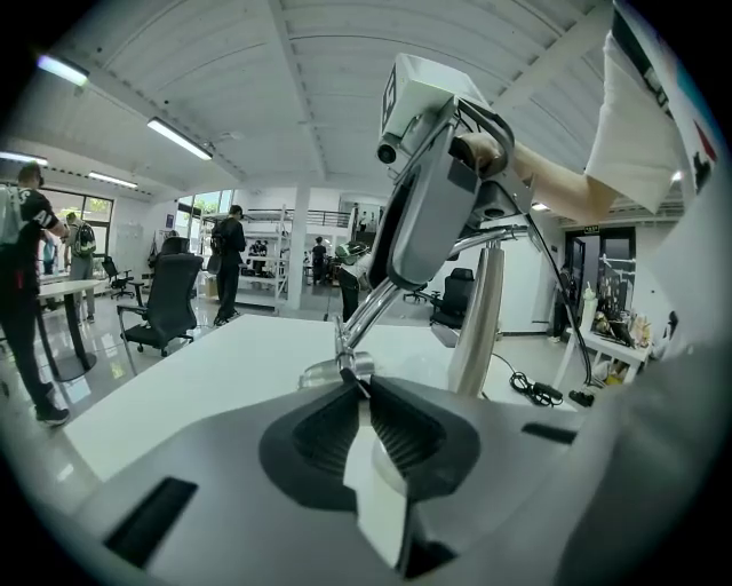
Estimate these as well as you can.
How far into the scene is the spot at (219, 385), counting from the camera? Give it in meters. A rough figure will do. Approximately 0.25 m.
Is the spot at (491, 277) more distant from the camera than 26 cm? No.
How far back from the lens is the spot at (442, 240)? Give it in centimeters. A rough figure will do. Approximately 9 cm.
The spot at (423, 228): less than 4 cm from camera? No.
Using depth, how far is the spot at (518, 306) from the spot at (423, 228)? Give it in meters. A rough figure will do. Approximately 4.50 m.
